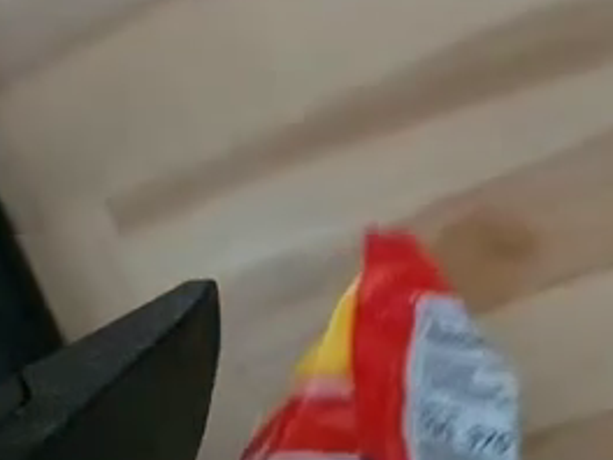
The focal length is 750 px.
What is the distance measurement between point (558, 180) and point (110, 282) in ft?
0.60

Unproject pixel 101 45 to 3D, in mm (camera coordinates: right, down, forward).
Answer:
(-76, -70, 287)

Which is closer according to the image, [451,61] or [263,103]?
[451,61]

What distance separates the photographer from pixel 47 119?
305mm

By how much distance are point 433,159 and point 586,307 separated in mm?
74

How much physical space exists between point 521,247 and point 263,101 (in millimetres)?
105

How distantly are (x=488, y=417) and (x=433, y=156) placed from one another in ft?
0.30

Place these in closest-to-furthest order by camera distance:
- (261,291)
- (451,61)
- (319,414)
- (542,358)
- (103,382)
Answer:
(103,382), (319,414), (451,61), (542,358), (261,291)

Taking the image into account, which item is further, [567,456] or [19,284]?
[19,284]

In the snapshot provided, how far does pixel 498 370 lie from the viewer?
211 mm

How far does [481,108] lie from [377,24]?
1.78 inches

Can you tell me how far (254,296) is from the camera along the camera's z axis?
0.30 meters

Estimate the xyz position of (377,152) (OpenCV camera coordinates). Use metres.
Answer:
(0.025, -0.028, 0.263)

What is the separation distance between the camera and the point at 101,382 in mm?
77

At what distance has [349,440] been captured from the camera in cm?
21.0

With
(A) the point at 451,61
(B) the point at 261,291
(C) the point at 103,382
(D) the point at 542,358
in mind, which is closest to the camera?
(C) the point at 103,382

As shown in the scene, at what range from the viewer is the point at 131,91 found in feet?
0.95

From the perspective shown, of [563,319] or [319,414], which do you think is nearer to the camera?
[319,414]

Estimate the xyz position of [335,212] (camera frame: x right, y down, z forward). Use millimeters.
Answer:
(11, -7, 277)

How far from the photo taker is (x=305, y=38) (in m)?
0.26

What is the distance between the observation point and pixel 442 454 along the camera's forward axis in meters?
0.20

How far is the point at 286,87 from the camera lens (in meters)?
0.27

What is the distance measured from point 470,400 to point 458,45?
0.11 metres
